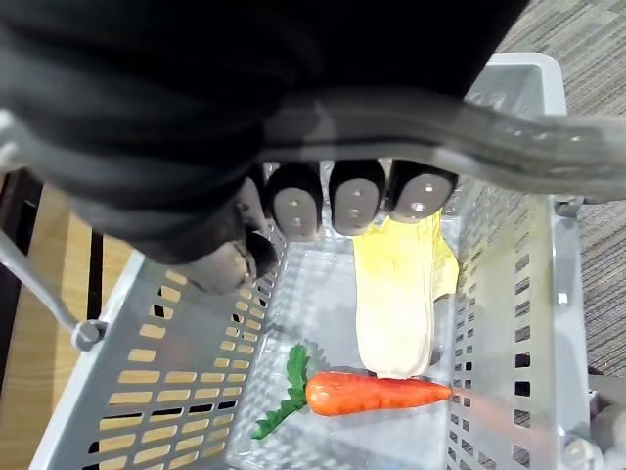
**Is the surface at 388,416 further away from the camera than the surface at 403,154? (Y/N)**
Y

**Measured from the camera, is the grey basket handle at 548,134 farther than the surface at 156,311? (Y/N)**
N

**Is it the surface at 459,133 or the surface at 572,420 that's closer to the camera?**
The surface at 459,133 is the nearer one.

